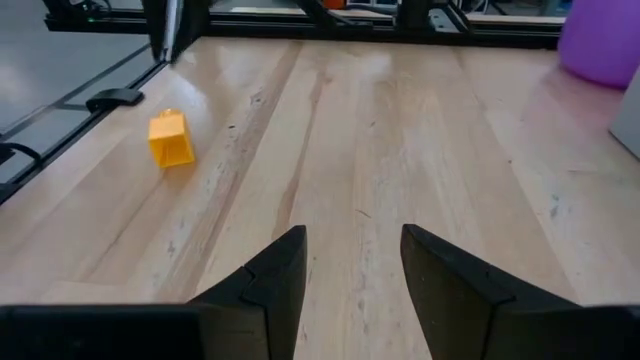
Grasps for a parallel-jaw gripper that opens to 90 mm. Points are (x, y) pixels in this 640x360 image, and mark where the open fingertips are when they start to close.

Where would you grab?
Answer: [[145, 150], [203, 139]]

